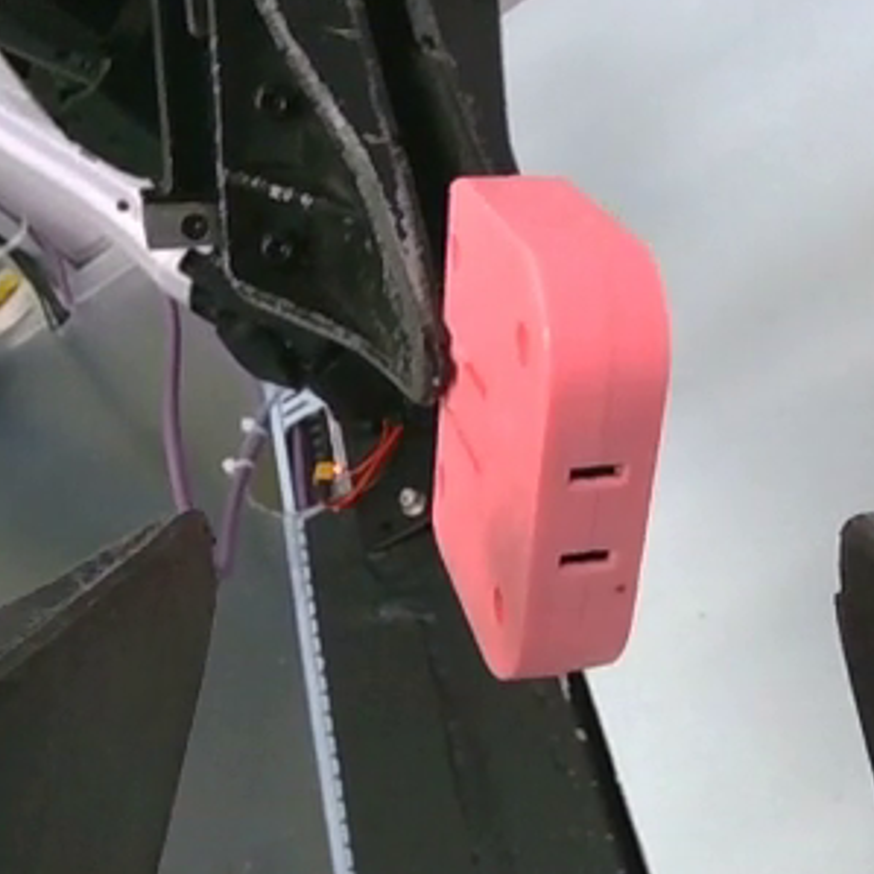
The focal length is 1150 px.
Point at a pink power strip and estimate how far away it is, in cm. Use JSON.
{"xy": [556, 311], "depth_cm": 13.7}
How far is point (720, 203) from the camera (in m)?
0.59
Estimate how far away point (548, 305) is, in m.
0.14
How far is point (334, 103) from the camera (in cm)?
20.1
